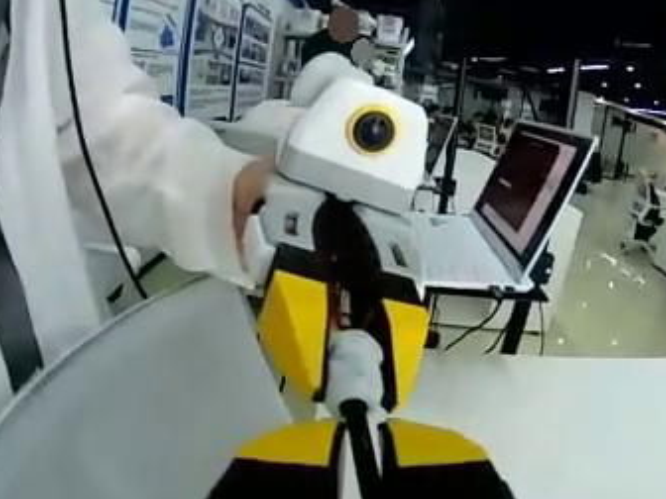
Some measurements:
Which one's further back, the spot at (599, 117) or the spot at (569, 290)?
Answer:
The spot at (599, 117).
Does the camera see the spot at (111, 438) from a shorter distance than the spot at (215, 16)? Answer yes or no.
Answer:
Yes.
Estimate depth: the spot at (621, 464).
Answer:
Approximately 403 mm.
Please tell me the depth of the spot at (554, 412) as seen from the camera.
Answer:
Approximately 515 mm.
